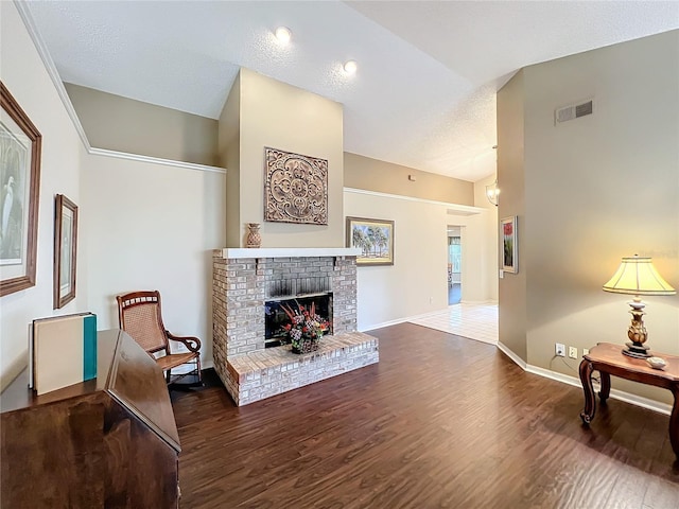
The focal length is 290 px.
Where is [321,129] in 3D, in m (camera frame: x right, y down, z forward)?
(-0.25, -1.76, 4.09)

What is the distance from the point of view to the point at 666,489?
6.03ft

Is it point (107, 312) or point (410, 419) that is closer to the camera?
point (410, 419)

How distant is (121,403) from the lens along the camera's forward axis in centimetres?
103

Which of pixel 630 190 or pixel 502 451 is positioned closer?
pixel 502 451

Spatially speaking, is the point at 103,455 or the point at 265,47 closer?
the point at 103,455

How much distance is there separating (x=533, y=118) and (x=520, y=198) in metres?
0.98

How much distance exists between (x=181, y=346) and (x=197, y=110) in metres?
3.25

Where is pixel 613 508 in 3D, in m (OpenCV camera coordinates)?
(1.62, 1.50, 1.71)

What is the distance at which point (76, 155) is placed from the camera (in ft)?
9.16

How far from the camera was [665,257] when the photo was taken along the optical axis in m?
2.71

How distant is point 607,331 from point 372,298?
3391mm

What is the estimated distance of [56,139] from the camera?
2.11 meters

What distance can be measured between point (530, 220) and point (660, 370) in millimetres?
1918

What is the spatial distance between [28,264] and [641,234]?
476 centimetres

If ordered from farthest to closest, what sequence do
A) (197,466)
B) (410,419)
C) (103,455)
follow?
(410,419), (197,466), (103,455)

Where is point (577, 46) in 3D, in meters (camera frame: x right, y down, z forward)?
(2.57, -2.25, 3.12)

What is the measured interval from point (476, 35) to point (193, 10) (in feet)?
9.73

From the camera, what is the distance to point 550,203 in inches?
135

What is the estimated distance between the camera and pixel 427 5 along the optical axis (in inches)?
113

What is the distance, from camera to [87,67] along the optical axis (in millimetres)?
3223

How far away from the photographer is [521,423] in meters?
2.54

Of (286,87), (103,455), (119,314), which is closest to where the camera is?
(103,455)
